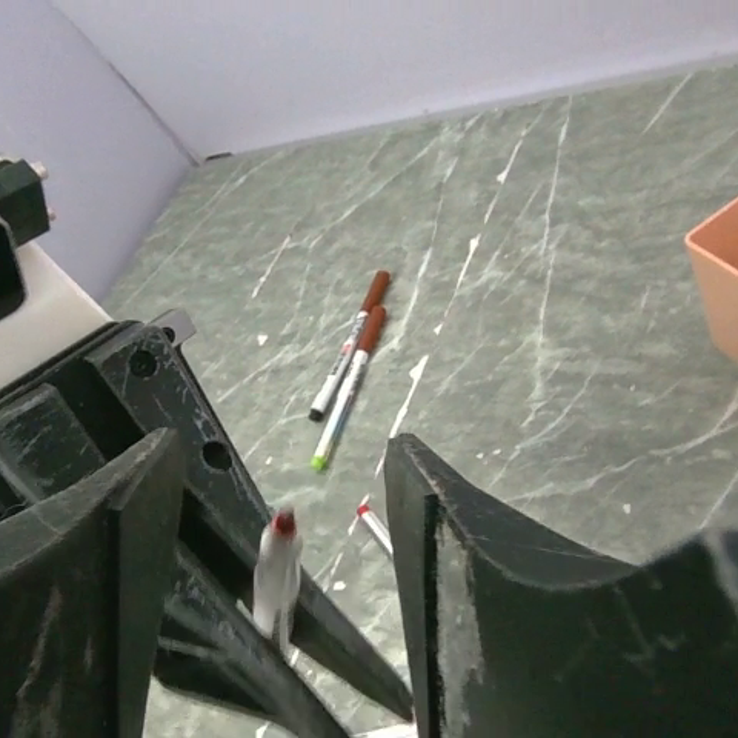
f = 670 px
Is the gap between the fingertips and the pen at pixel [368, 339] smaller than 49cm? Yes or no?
yes
